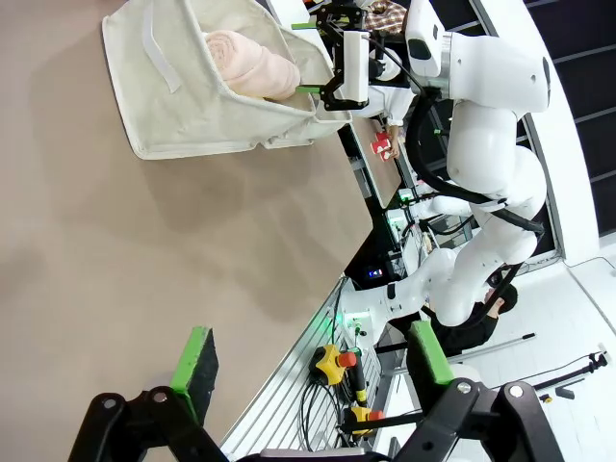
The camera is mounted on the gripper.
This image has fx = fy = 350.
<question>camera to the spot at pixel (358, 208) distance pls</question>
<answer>~1.101 metres</answer>
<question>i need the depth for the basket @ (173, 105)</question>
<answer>~0.335 metres</answer>
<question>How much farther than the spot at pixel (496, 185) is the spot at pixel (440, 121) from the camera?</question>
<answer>~3.767 metres</answer>
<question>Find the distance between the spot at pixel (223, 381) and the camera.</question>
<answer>~0.379 metres</answer>
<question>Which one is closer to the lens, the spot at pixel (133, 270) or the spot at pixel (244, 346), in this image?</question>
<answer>the spot at pixel (133, 270)</answer>
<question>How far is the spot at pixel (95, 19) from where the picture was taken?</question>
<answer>~0.329 metres</answer>
